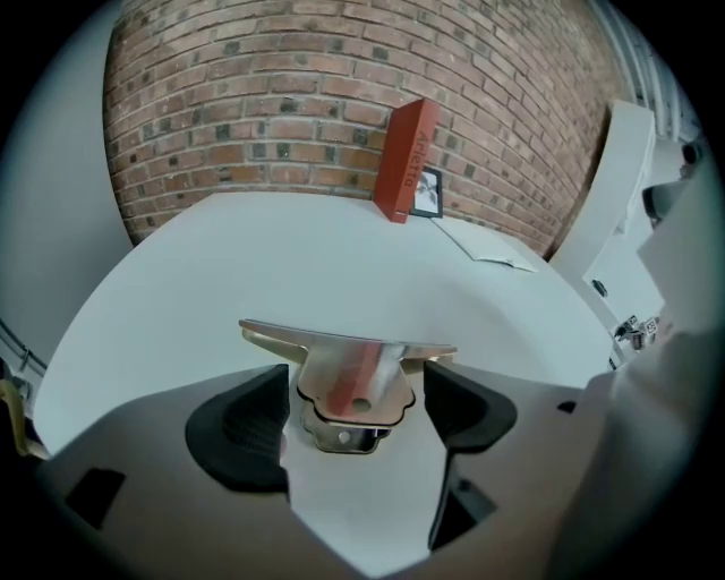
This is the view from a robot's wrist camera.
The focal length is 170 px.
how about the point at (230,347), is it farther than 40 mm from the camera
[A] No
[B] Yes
[B]
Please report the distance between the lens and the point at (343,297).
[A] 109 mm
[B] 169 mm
[B]
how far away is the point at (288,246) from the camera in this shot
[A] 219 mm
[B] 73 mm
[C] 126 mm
[A]
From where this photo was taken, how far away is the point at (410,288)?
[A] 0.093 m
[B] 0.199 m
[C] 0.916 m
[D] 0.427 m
[B]
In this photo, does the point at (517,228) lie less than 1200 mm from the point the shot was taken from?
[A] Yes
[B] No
[A]
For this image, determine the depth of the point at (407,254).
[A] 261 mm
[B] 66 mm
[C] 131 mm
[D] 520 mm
[A]
